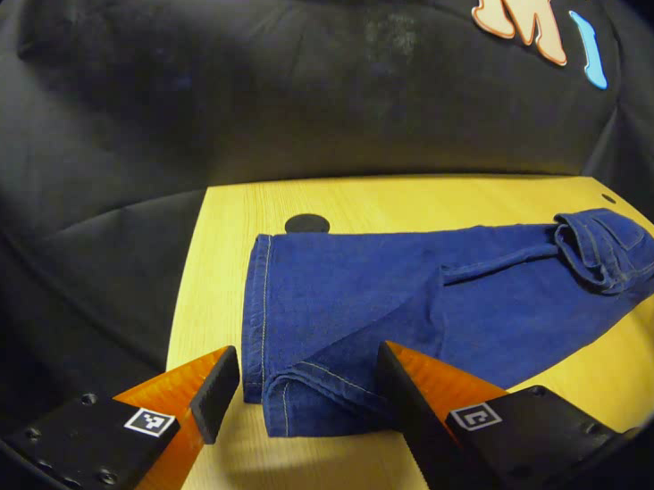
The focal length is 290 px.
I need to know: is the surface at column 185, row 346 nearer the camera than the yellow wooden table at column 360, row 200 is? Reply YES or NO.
YES
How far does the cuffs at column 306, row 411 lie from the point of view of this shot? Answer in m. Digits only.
0.160
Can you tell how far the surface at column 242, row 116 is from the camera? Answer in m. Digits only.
0.342
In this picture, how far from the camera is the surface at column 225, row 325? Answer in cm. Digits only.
23.0
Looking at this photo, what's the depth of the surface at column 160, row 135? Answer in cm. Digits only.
32.6
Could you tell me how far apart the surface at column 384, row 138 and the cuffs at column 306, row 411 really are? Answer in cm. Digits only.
41.6
